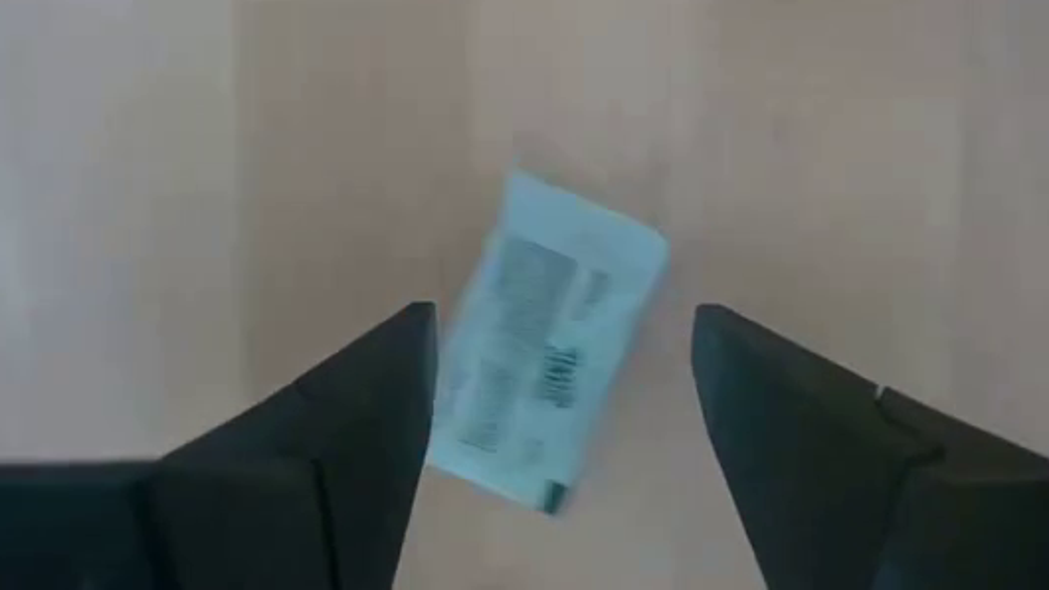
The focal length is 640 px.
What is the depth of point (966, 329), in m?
0.12
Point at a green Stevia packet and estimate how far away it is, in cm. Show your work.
Position in the image: (543, 359)
Endpoints: (477, 486), (594, 204)
Size in pixels = sqrt((594 - 477)**2 + (486 - 204)**2) = 305 px
Real size ~ 6.1 cm
Depth = focal length * real size / size in pixels = 640 * 6.1 / 305 = 12.8 cm
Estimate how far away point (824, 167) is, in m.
0.12
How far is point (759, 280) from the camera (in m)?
0.12
